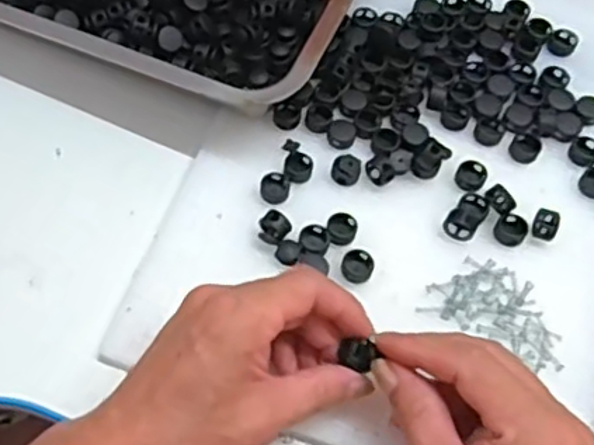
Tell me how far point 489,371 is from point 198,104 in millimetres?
249

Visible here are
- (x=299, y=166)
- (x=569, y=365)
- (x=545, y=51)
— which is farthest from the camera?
(x=545, y=51)

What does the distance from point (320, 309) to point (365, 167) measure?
0.126 metres

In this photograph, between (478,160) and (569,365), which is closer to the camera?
(569,365)

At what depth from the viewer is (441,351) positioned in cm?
35.5

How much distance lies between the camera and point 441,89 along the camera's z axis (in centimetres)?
49.7

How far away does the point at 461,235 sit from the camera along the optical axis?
0.452m

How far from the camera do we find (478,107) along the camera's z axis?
494 mm

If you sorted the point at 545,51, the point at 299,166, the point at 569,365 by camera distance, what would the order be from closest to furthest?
the point at 569,365, the point at 299,166, the point at 545,51

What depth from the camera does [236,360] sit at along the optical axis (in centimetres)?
34.2

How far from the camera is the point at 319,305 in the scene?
14.38 inches

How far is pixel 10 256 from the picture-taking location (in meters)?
0.442

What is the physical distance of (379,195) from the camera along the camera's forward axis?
1.513 feet

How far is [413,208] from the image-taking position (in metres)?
0.459

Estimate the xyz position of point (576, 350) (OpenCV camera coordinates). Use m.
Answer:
(0.142, 0.065, 0.427)

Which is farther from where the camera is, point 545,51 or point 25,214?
point 545,51

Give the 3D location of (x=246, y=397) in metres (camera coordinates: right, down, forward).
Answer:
(-0.023, 0.077, 0.350)

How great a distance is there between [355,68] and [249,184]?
4.28 inches

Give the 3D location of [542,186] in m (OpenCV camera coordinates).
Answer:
(0.143, -0.022, 0.476)

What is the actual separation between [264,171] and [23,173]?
0.151 meters

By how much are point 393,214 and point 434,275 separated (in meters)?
0.042

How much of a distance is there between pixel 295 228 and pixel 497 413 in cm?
15.4

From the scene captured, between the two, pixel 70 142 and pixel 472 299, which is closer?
pixel 472 299
